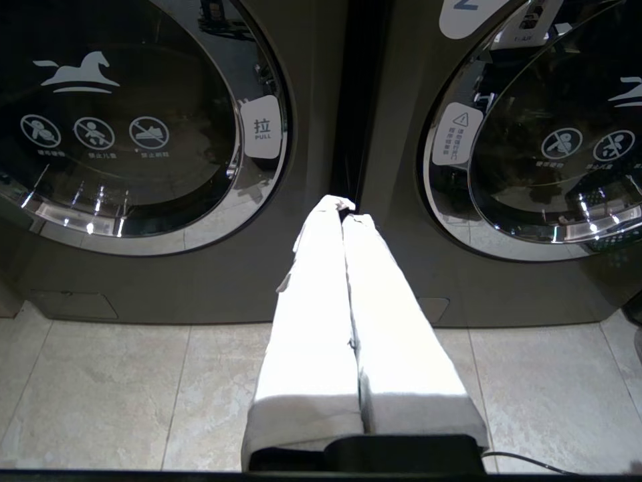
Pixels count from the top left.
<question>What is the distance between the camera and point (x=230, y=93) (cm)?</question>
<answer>55.5</answer>
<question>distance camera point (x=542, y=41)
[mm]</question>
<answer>519</answer>
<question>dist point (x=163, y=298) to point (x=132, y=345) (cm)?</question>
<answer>17.5</answer>
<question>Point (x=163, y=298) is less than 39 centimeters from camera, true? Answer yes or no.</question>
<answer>No.</answer>
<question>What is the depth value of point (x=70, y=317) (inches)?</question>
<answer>38.8</answer>
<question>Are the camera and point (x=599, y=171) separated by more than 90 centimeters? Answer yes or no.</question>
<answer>No.</answer>
